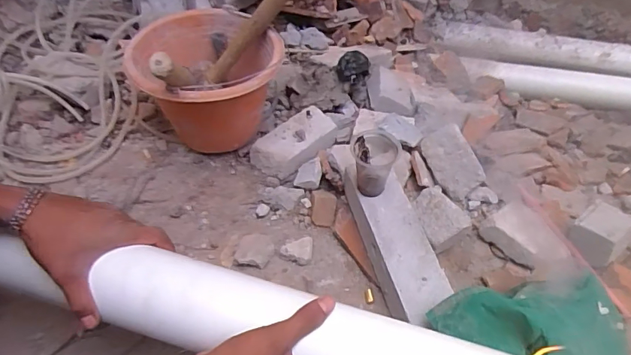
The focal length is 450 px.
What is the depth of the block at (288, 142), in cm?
84.6
